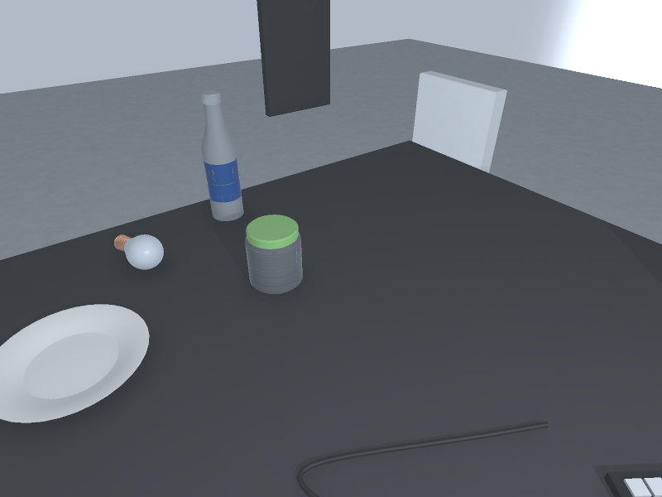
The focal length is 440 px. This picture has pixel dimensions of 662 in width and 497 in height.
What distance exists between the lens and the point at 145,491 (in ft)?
1.382

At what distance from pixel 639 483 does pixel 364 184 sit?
0.699 meters

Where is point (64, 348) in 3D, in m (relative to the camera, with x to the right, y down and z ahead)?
(-0.343, 0.128, 0.566)

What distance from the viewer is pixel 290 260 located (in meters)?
0.632

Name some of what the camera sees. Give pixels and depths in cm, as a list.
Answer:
- plate (69, 361): 54.8 cm
- bulb (141, 250): 67.6 cm
- jar (274, 253): 61.4 cm
- bottle (220, 161): 77.1 cm

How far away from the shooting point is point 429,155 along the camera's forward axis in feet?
3.638

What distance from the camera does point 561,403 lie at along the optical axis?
504mm

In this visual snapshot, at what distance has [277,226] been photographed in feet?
2.090

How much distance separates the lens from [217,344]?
0.578m

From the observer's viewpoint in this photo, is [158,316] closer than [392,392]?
No

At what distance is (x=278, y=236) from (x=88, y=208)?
6.081ft

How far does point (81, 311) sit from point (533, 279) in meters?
0.669

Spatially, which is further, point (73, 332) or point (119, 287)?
point (119, 287)

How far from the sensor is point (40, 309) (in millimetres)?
632

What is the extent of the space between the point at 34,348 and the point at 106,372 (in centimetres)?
11.1

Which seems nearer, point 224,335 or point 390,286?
point 224,335

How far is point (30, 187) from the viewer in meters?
2.286

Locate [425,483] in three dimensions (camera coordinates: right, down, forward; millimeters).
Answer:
(92, 228, 429)
